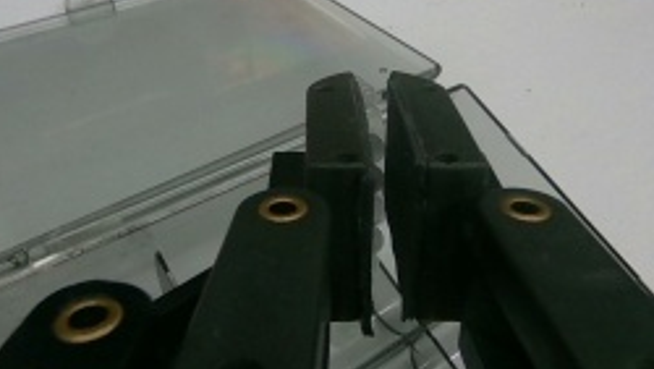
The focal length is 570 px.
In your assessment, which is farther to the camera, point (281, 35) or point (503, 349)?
point (281, 35)

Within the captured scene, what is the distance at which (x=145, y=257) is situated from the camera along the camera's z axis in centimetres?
17.3

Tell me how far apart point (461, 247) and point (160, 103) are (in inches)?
6.67

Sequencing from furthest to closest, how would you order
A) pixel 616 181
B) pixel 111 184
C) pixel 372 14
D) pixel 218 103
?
pixel 372 14 > pixel 616 181 > pixel 218 103 > pixel 111 184

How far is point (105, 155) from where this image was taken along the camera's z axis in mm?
207

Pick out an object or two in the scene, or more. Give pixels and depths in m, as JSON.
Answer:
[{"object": "open lid", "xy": [119, 124], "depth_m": 0.216}]

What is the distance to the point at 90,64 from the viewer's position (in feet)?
0.753

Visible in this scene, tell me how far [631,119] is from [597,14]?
0.080m

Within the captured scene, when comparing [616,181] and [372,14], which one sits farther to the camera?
[372,14]

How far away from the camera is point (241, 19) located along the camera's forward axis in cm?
26.0

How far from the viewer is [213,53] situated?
246 mm

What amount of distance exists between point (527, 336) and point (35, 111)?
0.668 feet

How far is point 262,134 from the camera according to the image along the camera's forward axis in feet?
0.736

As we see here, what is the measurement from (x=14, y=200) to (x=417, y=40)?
7.53 inches

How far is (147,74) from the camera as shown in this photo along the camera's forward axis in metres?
0.232

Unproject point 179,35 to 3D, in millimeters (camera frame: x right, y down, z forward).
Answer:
(-65, -66, 247)

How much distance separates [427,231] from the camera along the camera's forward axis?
8.5 centimetres

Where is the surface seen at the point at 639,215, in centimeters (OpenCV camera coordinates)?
(13.8, 1.4, 25.1)
